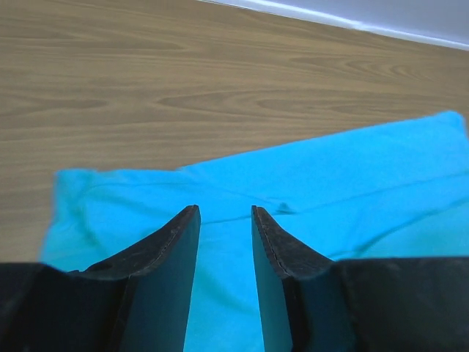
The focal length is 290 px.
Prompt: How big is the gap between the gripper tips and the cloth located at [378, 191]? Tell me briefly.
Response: roughly 315 mm

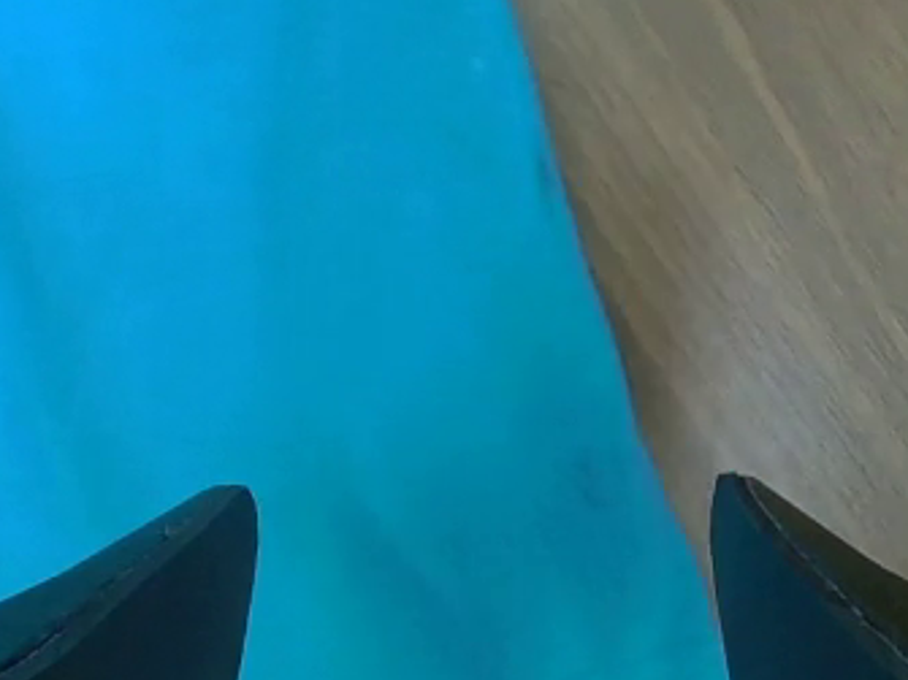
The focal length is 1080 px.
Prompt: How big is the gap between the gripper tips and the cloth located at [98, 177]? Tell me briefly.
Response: roughly 90 mm

